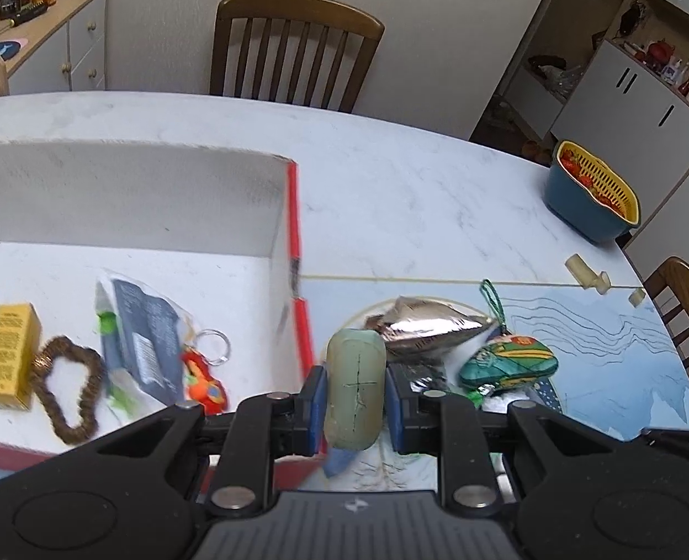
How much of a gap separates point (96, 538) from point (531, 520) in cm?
6.5

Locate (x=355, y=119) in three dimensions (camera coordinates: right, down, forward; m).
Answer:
(0.016, -0.235, 0.573)

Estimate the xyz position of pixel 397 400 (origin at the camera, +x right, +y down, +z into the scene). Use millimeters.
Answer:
(15, 35, 115)

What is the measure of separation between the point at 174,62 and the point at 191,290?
1014 mm

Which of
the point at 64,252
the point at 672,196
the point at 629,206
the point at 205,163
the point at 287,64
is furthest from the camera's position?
the point at 672,196

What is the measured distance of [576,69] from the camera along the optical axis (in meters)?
2.247

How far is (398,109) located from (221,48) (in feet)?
2.083

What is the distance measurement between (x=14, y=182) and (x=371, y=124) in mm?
471

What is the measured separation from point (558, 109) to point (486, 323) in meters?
2.704

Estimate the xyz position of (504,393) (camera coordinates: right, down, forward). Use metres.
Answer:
(0.136, 0.097, 0.323)

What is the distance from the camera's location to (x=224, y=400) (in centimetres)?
26.4

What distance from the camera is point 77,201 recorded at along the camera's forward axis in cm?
28.1

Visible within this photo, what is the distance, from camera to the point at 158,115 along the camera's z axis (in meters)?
0.462

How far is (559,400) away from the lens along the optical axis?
14.14 inches

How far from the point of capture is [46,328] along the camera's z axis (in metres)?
0.262

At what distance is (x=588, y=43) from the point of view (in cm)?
221.0

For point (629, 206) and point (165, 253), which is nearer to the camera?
point (165, 253)

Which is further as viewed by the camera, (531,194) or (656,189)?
(656,189)

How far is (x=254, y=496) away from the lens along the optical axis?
0.062 m

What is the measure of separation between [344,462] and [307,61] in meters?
1.109

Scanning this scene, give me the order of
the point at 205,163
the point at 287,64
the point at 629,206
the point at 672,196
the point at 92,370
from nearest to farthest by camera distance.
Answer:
the point at 92,370 < the point at 205,163 < the point at 629,206 < the point at 287,64 < the point at 672,196

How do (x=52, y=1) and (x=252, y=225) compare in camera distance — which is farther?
(x=52, y=1)

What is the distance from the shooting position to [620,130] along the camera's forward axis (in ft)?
6.135
